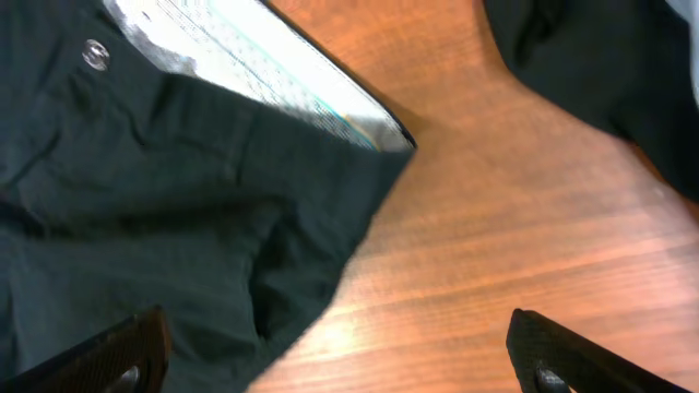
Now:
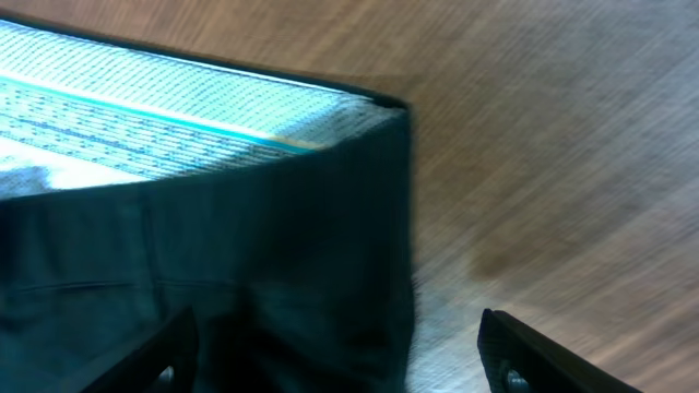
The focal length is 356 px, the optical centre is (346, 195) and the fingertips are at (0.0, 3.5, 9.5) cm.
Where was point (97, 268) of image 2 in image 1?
[206, 135]
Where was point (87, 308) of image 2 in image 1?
[191, 154]
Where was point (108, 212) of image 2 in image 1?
[230, 108]
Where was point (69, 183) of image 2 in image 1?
[209, 77]
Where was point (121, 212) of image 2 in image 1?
[239, 112]
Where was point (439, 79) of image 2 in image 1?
[439, 135]
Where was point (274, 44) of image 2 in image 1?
[369, 70]
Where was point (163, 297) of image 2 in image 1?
[240, 173]
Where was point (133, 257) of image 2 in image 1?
[234, 140]
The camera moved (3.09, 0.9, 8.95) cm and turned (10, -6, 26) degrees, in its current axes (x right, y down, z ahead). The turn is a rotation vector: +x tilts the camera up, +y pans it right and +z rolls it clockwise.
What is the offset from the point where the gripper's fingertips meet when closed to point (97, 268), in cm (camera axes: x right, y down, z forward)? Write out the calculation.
Match in image 1: (206, 135)
Lens distortion: small
Without the rotation = (206, 135) rotated by (-10, 6, -26) degrees = (248, 253)
Parallax in x = 248 - 97 = 151 px
Pixels from centre = 248 - 346 = -98 px
Depth = (focal length * move right - pixels from centre * move ahead) / parallax = (356 * 3.09 - (-98) * 8.95) / 151 = (1100.04 - (-877.1)) / 151 = 1977.14 / 151 = 13.1 cm
Right of the camera = (x - centre x) * depth / focal length = (97 - 346) * 13.1 / 356 = -9.2 cm
Down from the camera = (y - centre y) * depth / focal length = (268 - 195) * 13.1 / 356 = 2.7 cm
Offset = (right, down, depth) - fingertips = (-9.2, 2.7, 13.1) - (0.0, 3.5, 9.5) = (-9.2, -0.8, 3.6) cm
Between the fingers? no
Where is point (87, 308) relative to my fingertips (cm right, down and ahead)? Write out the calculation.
Match in image 1: (191, 154)
Lens distortion: small
Without the rotation = (191, 154) rotated by (-10, 6, -26) degrees = (243, 277)
Parallax in x = 243 - 87 = 156 px
Pixels from centre = 243 - 346 = -103 px
Depth = (focal length * move right - pixels from centre * move ahead) / parallax = (356 * 3.09 - (-103) * 8.95) / 156 = (1100.04 - (-921.85)) / 156 = 2021.89 / 156 = 13.0 cm
Right of the camera ~ -9.6 cm
Down from the camera ~ 4.2 cm
Offset = (right, down, depth) - fingertips = (-9.6, 4.2, 13.0) - (0.0, 3.5, 9.5) = (-9.6, 0.7, 3.5) cm
Between the fingers? no
